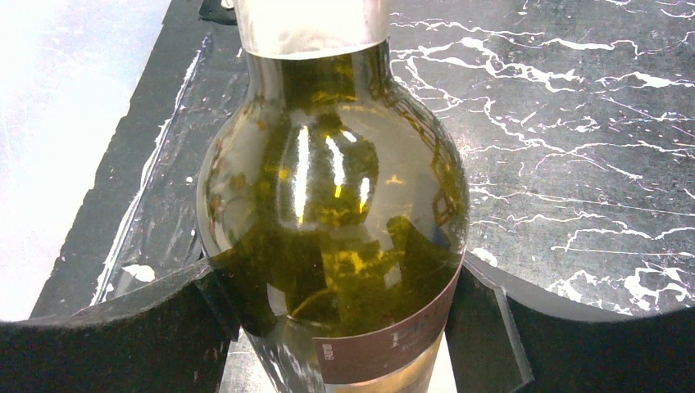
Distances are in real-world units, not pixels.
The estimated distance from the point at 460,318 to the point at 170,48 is 414 mm.
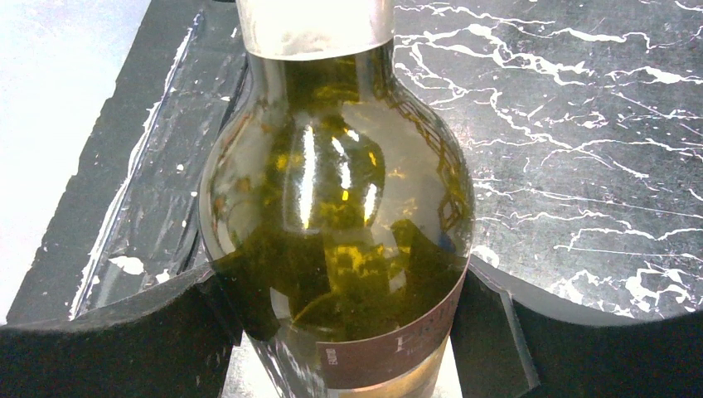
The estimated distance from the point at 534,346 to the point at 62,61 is 470 mm.
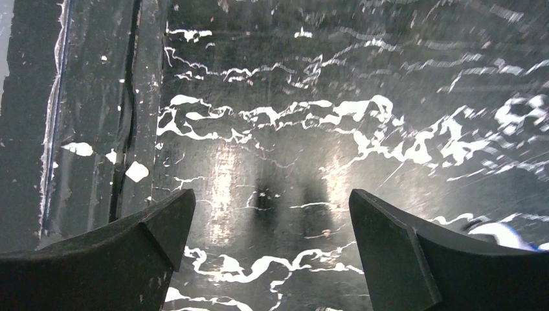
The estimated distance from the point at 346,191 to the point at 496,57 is 182 mm.
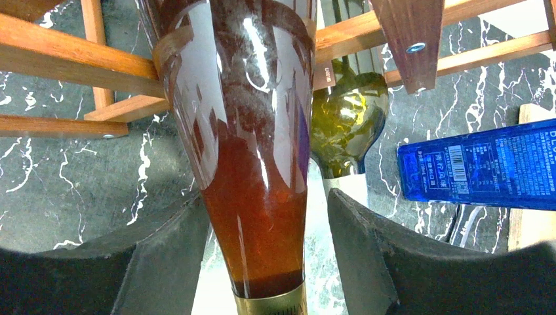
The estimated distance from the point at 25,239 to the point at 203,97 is 206 mm.
